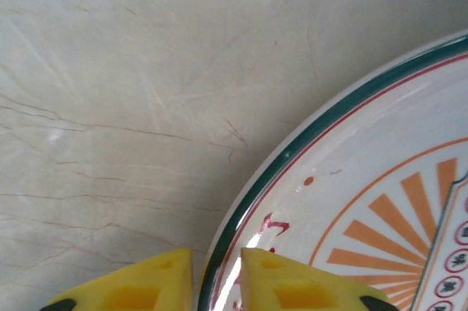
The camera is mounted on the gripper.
(1) What's the distance from the claw tips to the sunburst plate seen at (383, 215)? No need to be exact.
Solution: Around 6cm to the sunburst plate seen at (383, 215).
